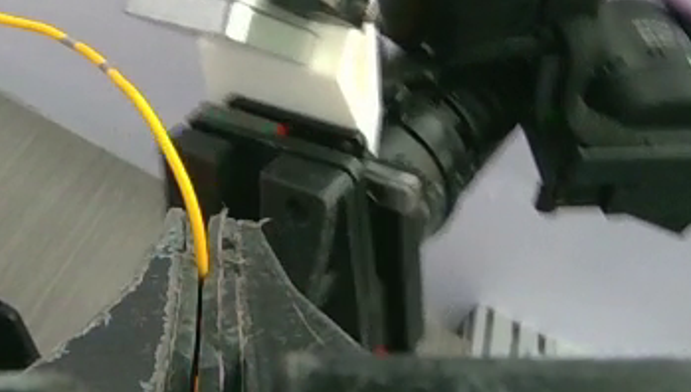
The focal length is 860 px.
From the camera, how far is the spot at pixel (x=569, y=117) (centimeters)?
30.6 cm

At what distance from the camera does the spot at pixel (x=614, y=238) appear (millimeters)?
854 mm

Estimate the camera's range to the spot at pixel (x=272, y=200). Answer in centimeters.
23.8 cm

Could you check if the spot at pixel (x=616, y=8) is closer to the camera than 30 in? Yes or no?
Yes

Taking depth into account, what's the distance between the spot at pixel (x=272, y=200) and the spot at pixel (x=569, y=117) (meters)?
0.122 m

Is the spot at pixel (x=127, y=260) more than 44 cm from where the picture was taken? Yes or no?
Yes

